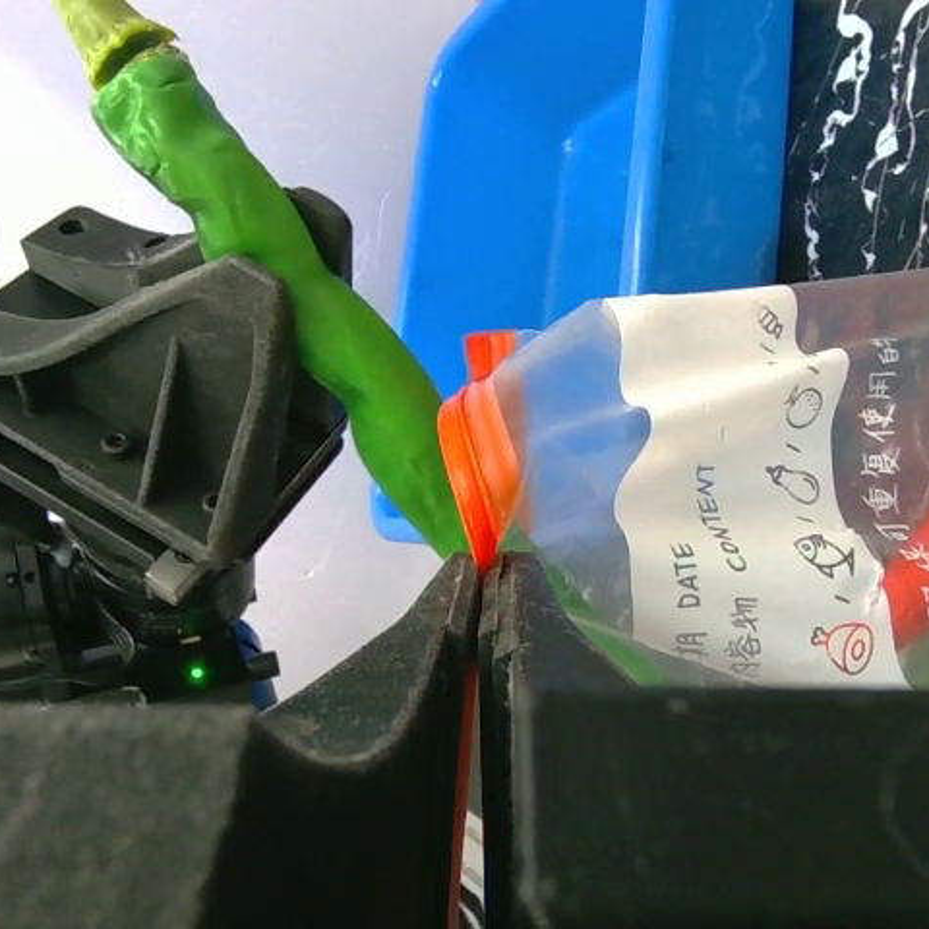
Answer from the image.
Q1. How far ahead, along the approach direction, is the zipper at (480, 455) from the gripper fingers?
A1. 1.1 cm from the fingertips.

